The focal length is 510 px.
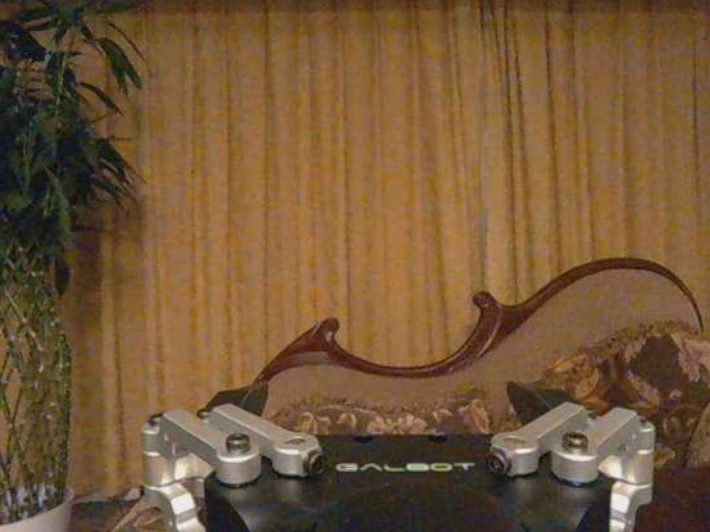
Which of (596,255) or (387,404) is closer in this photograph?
(387,404)

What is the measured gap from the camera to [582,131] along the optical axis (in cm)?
236.9

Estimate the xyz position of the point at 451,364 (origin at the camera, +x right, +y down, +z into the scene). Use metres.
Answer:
(0.350, 0.356, 1.810)

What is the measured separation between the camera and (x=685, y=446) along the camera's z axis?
1.45m

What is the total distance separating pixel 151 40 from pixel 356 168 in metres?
1.11

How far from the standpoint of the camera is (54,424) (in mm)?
1730

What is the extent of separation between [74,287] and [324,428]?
1.47 metres

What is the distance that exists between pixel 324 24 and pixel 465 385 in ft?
5.68

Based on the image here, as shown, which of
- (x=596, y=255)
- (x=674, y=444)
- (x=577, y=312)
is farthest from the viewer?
(x=596, y=255)

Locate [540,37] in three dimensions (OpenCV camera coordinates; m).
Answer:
(0.878, -1.081, 2.378)

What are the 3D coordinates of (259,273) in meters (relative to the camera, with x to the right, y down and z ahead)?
(-0.438, 0.036, 2.337)

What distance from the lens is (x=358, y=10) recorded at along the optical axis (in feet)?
7.72

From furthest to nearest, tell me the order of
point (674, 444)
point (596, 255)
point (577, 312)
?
point (596, 255)
point (577, 312)
point (674, 444)

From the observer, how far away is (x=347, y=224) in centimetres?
233.5

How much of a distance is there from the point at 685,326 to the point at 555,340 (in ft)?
1.29

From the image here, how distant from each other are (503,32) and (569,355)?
157.4cm

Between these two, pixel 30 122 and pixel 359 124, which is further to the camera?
pixel 359 124

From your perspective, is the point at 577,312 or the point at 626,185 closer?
the point at 577,312

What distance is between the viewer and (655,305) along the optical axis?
1.77 metres

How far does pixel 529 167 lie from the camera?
92.46 inches

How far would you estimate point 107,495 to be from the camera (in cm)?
230.9

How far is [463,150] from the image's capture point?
7.663ft

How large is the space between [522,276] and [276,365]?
4.020 feet
